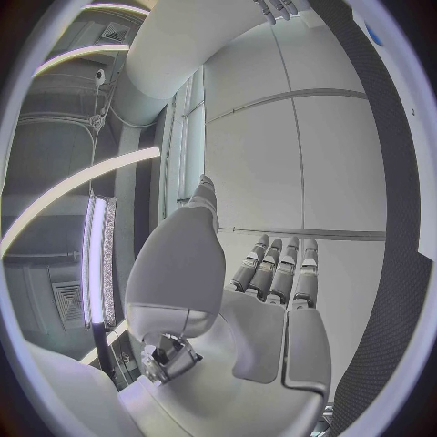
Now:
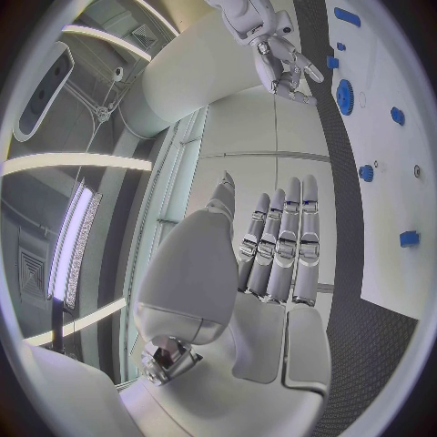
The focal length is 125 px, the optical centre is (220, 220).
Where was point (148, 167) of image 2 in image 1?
[157, 153]
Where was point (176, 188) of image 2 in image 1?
[189, 162]
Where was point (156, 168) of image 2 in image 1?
[164, 151]
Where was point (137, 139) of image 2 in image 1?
[139, 130]
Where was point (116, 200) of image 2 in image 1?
[133, 197]
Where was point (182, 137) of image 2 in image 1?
[183, 110]
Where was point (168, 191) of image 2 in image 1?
[183, 168]
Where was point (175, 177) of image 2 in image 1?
[186, 152]
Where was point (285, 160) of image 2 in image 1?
[303, 100]
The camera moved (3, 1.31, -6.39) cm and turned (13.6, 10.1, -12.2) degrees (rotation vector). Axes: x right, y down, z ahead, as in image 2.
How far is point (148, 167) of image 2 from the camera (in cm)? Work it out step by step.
Same point in image 1: (157, 153)
Lens distortion: too large to triangulate
Depth ≈ 134.7 cm
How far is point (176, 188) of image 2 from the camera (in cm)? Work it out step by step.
Same point in image 1: (189, 162)
Lens distortion: too large to triangulate
Depth ≈ 178.1 cm
